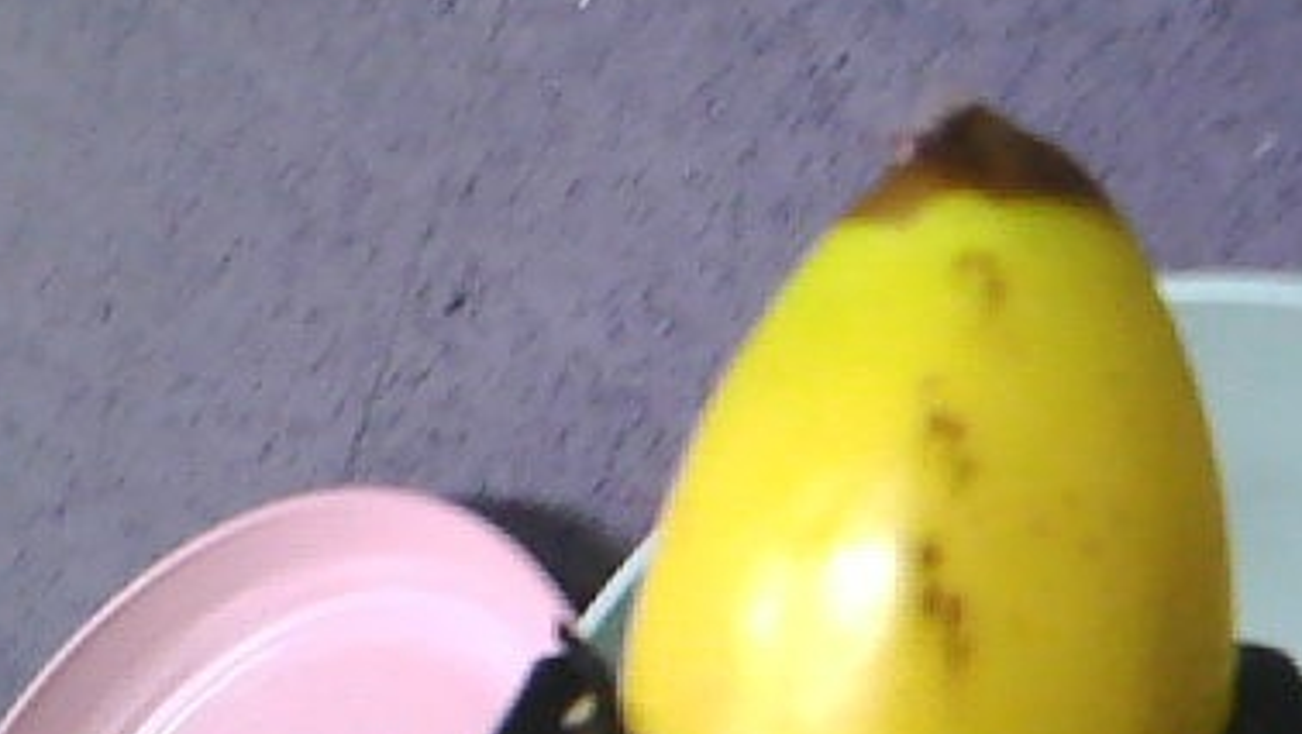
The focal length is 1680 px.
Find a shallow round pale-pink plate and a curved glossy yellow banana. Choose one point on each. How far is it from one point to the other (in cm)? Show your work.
Shallow round pale-pink plate: at (256, 725), depth: about 38.6 cm
Curved glossy yellow banana: at (928, 653), depth: about 8.5 cm
Gap in the image plane: about 16.0 cm
Depth gap = 38.6 - 8.5 = 30.1 cm
Total distance = sqrt(gap in the image plane^2 + depth gap^2) = sqrt(16.0^2 + 30.1^2) = 34.1 cm
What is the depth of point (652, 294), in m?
0.40
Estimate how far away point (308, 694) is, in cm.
38.3
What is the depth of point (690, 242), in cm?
40.4
